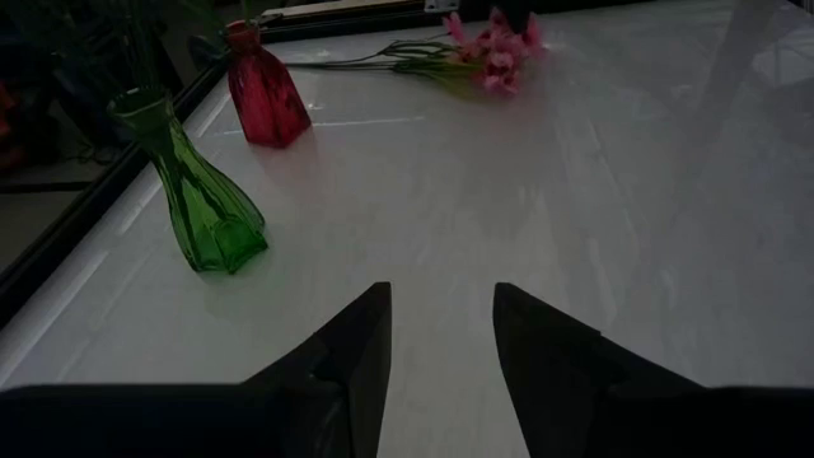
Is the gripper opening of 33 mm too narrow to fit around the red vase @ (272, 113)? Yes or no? yes
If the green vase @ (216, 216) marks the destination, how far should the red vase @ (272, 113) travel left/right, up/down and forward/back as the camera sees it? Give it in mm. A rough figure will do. left 4, down 103 and back 106
